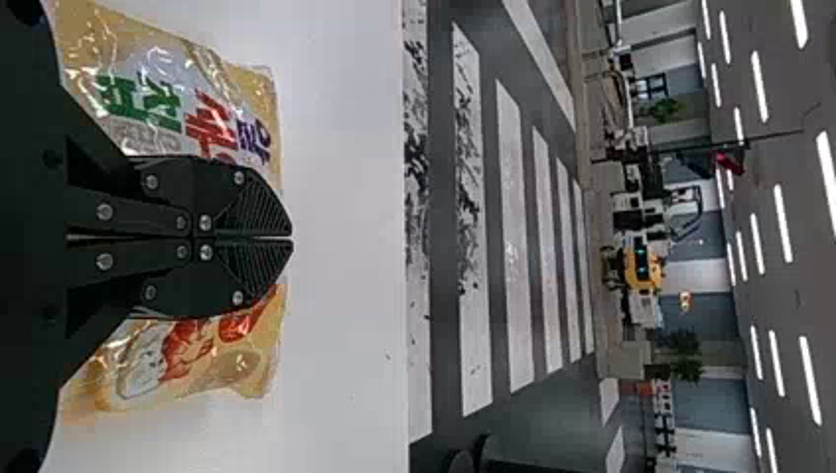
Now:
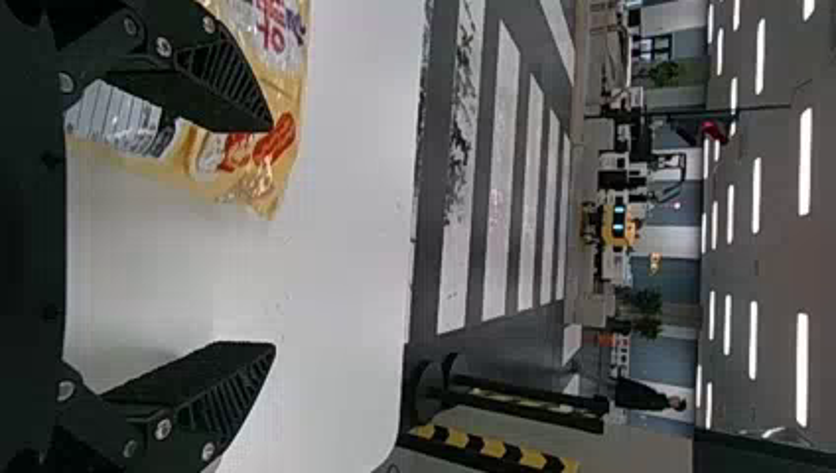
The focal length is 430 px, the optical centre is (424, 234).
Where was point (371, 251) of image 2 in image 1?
[348, 439]
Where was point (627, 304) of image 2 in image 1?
[663, 346]
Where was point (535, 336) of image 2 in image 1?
[569, 397]
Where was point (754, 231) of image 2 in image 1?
[787, 260]
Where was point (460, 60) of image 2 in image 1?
[459, 122]
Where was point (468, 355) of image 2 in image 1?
[499, 435]
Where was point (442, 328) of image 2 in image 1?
[468, 408]
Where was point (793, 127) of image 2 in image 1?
[810, 151]
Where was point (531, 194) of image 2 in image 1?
[547, 246]
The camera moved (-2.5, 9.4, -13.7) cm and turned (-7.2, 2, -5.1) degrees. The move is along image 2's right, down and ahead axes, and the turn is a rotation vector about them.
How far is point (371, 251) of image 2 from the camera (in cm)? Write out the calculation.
Match in image 1: (348, 439)
Lens distortion: small
With the camera's turn undone = (348, 439) rotated by (7.2, -2, 5.1) degrees = (322, 370)
Disparity in y = 370 - 251 = 119 px
Pixels from centre = 370 - 234 = 136 px
Depth = (focal length × move down - pixels from centre × move ahead) / disparity = (430 × 9.4 - 136 × (-13.7)) / 119 = (4042 - (-1863.2)) / 119 = 5905.2 / 119 = 49.6 cm
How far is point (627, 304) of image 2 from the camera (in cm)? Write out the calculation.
Match in image 1: (663, 346)
Lens distortion: small
With the camera's turn undone = (663, 346) rotated by (7.2, -2, 5.1) degrees = (630, 307)
Disparity in x = 630 - 627 = 3 px, too small to triangulate
Estimated depth ≈ 1258.0 cm
